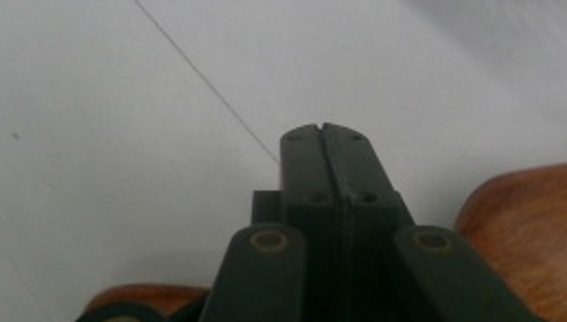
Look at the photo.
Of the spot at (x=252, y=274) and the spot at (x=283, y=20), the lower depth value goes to the spot at (x=252, y=274).
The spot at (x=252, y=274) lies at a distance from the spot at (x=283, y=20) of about 130 mm.
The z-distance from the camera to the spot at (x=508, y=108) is 163 mm.
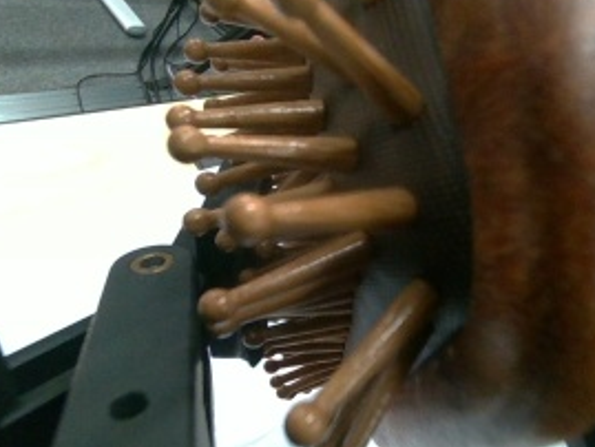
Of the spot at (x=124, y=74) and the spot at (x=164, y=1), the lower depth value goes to the spot at (x=124, y=74).
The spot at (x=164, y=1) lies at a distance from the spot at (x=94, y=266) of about 1647 mm.
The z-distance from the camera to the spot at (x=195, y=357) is 64 mm.
